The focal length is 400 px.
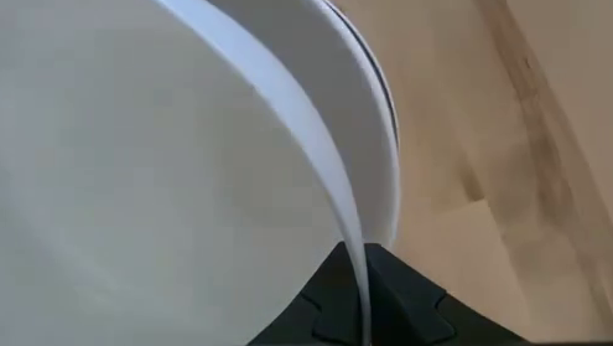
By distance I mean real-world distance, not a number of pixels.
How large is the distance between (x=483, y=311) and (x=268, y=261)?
0.608 ft

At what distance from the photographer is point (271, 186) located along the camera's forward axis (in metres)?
0.131

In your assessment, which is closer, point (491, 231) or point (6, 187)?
point (6, 187)

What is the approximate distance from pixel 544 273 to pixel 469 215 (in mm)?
60

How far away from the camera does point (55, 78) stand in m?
0.131

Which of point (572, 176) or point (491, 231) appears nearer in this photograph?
point (572, 176)

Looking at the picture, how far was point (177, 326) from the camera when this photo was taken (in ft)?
0.493

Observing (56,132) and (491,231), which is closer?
(56,132)

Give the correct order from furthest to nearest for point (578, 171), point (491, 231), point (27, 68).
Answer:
point (491, 231) → point (578, 171) → point (27, 68)

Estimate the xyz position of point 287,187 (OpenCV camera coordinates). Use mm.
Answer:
(-6, 5, 130)

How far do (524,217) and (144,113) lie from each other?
0.209 metres

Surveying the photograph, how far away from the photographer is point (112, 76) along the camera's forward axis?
12.8 centimetres

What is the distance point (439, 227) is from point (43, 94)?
20.8 centimetres

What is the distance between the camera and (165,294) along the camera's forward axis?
15.1cm

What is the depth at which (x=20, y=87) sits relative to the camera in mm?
133

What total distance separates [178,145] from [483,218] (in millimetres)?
183

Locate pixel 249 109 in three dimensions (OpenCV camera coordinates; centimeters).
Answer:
(-1.7, -1.9, 12.4)

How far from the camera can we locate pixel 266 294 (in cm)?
14.1

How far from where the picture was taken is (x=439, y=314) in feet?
0.217

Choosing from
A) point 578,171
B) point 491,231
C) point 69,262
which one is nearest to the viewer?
point 69,262

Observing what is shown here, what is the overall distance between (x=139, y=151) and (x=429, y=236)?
0.179m

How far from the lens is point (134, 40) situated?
12.2 cm

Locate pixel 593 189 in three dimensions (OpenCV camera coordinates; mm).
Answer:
(160, 9, 215)
